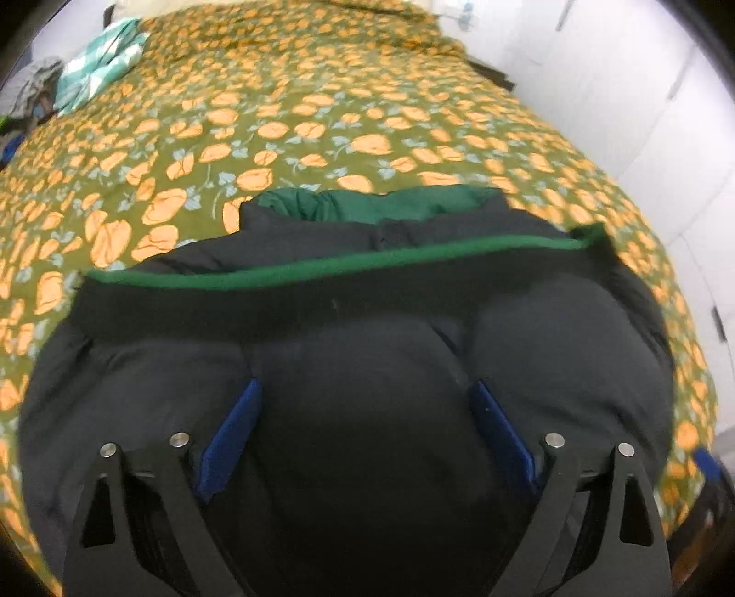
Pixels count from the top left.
**Taking the surface at (x=138, y=242) as the reference, how far behind it is the surface at (x=263, y=184) in depth?**
Roughly 50 mm.

**Distance from camera: which is greater, the surface at (x=457, y=121) or the surface at (x=528, y=194)?**
The surface at (x=457, y=121).

**If I'm looking through this camera, how far away is the surface at (x=291, y=140)?**
Roughly 271 mm.

**In the actual world, the surface at (x=437, y=98) is how far from the surface at (x=178, y=304)?**
Roughly 536 mm.

